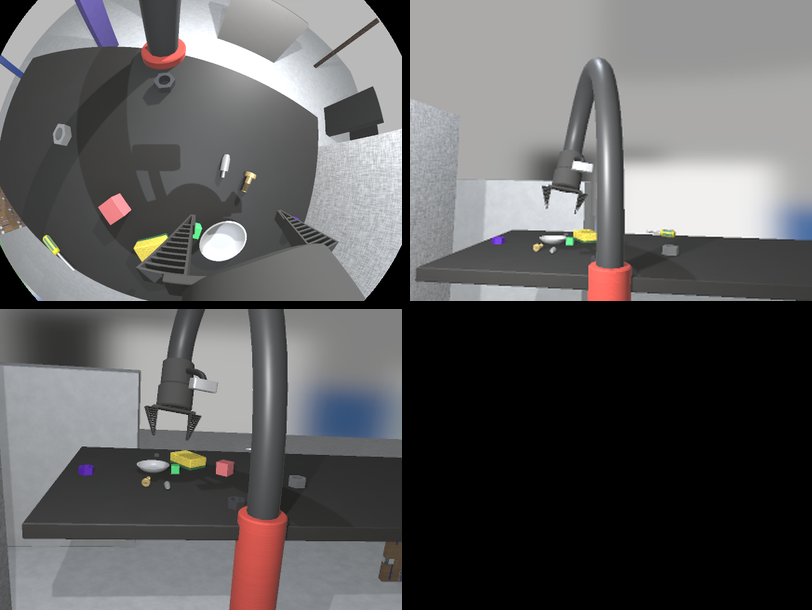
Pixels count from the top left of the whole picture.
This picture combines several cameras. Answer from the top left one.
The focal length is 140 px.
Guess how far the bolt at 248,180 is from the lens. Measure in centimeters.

21.0 centimeters

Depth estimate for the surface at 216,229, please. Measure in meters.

0.203 meters

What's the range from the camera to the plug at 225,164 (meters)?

0.209 meters

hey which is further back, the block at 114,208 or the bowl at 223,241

The bowl

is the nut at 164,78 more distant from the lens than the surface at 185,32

No

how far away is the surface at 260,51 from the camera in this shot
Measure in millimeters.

1198 millimeters

